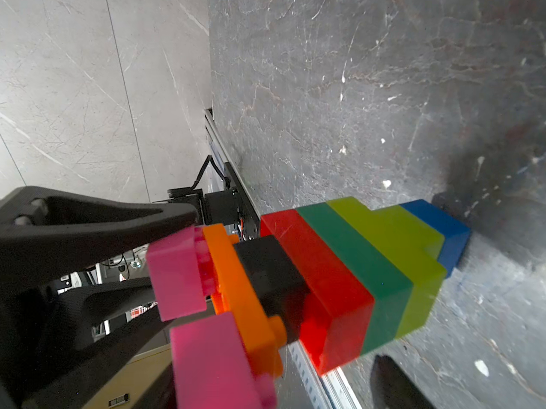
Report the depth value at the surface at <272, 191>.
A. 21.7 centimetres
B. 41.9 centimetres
B.

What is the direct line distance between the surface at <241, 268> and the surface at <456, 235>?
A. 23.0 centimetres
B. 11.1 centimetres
B.

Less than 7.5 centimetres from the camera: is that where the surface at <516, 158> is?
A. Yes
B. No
B.

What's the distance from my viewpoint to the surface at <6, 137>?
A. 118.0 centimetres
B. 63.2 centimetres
B.

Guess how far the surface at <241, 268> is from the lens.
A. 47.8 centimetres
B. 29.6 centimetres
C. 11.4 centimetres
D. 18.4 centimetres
C.

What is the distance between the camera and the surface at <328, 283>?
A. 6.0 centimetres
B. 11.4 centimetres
B.

